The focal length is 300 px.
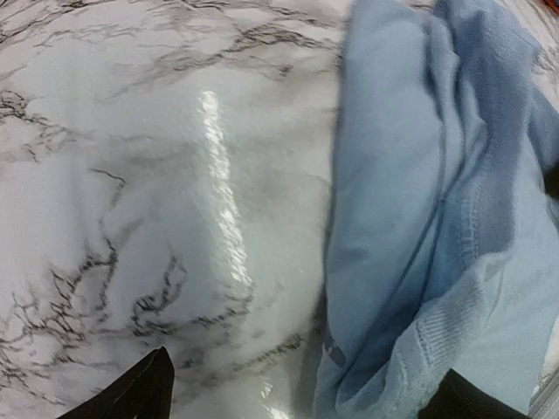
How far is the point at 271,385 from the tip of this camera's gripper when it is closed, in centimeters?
2.9

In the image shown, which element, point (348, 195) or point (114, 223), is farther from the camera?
point (348, 195)

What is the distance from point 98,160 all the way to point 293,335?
10.6cm

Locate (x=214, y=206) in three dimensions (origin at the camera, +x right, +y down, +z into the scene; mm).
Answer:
(-27, -3, 110)

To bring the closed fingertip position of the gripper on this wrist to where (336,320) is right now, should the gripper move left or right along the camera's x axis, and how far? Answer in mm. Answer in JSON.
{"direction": "right", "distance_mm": 20}

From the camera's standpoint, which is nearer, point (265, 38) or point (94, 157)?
point (94, 157)

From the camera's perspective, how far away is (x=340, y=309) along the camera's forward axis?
0.374ft

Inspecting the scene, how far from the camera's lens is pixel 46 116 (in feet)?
0.297

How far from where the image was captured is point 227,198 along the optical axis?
0.112 metres

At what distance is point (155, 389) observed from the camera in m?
0.079

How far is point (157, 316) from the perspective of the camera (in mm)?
101

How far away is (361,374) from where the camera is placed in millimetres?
111

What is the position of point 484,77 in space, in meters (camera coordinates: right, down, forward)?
(0.116, -0.081, 0.132)

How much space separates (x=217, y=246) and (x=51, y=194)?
7.2 cm

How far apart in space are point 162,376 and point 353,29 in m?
0.177

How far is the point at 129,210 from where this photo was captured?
0.101 meters

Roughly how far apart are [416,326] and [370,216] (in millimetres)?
49

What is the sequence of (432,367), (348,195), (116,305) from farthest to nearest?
(348,195) > (116,305) > (432,367)

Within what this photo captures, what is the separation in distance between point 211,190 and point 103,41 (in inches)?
3.41

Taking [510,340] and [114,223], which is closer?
[114,223]

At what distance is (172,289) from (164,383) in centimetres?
3.6

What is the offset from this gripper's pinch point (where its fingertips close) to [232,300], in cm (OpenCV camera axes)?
(-2.1, -2.0, 1.7)

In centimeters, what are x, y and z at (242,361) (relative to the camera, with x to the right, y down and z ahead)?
(-1.7, 6.0, 11.0)

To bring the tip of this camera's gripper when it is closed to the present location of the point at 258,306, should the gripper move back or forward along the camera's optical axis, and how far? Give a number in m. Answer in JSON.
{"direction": "forward", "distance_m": 0.020}

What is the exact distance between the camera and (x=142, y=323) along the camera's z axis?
100mm

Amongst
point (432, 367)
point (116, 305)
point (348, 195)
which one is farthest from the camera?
point (348, 195)

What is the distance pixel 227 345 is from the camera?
108mm
